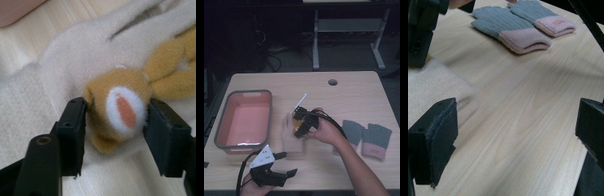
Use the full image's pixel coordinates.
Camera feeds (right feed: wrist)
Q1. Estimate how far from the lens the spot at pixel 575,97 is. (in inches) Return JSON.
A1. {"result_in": 9.2}

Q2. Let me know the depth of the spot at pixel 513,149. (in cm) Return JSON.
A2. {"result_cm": 16.9}

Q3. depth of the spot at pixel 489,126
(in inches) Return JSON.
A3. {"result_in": 7.1}

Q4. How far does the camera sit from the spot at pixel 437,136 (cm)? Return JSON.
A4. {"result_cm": 7.3}

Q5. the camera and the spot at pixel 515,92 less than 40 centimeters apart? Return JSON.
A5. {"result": true}

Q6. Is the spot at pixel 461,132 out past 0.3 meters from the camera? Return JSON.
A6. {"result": false}

